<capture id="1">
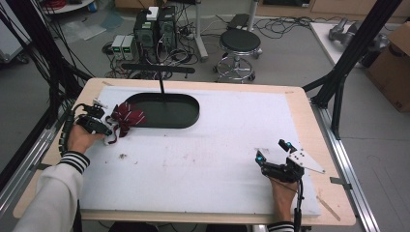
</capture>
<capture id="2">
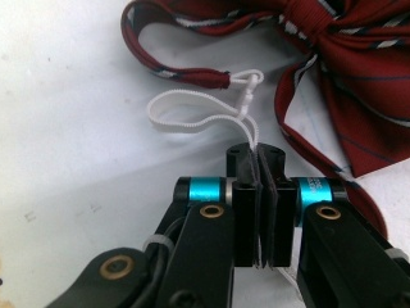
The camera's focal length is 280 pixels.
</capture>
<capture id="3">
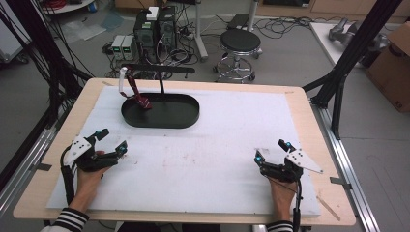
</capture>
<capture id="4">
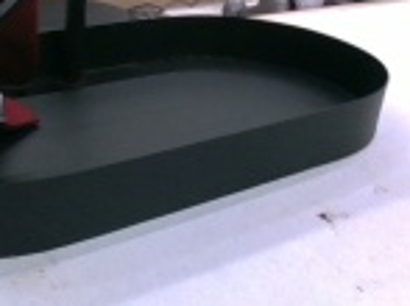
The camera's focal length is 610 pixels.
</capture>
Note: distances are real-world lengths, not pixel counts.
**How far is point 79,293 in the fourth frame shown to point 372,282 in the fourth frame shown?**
Approximately 10.2 cm.

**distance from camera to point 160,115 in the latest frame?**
33.3 cm, roughly.

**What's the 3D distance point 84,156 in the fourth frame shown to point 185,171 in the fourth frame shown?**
~6.4 cm

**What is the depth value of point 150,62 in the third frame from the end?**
It's about 10.7 cm away.

